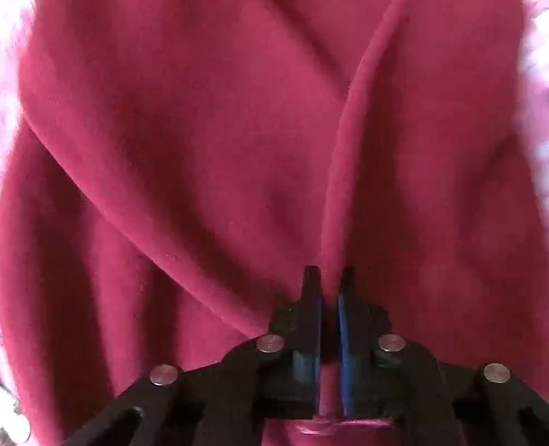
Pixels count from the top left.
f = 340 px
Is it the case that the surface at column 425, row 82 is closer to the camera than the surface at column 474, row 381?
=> No
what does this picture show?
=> a black two-fingered gripper is pinching a fold of dark red fabric that's lying on a pink and white surface.
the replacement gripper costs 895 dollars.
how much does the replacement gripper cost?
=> it costs 895 dollars.
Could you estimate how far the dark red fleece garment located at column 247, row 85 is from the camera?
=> The depth is 0.140 m.
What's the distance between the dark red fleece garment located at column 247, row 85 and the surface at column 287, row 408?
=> About 0.124 m, straight-line.
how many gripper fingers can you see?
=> there are two gripper fingers.
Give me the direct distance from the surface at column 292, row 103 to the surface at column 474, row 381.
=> It's about 0.125 m.
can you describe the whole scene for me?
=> the view looks down at a piece of soft, dark red cloth with several loose folds in it. a black gripper comes in from the bottom and has its two fingers closed around one of the folds. bits of a blurry pink and white surface show at the edges.
